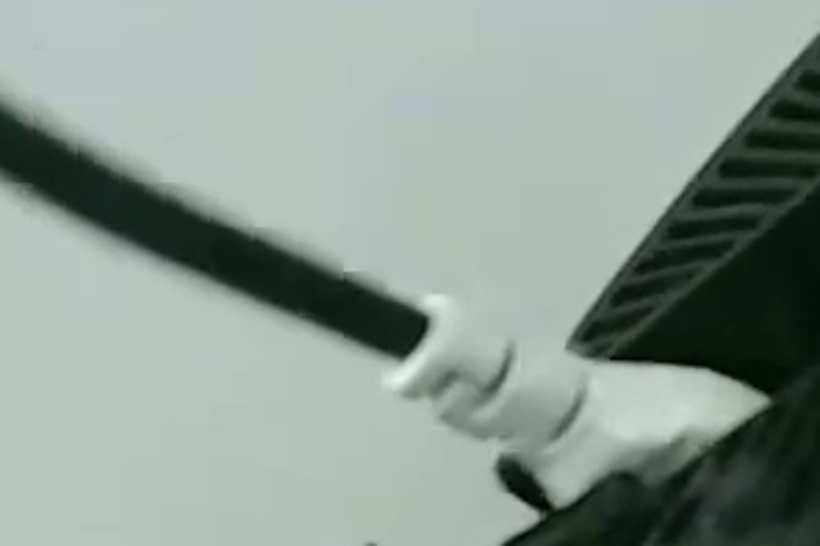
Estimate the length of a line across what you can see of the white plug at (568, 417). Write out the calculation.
Real span ≈ 1.4 cm
Endpoints: (546, 497), (584, 361)
Span in the image = sqrt((584 - 546)^2 + (497 - 361)^2) = 141 px
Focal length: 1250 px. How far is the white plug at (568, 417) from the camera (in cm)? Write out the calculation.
Distance = focal length * real span / span in the image = 1250 * 1.4 / 141 = 12.4 cm
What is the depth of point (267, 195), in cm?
51.5
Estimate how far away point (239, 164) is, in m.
0.507
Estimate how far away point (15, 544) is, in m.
0.495
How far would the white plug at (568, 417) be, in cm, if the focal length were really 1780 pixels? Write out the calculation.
Distance = focal length * real span / span in the image = 1780 * 1.4 / 141 = 17.7 cm
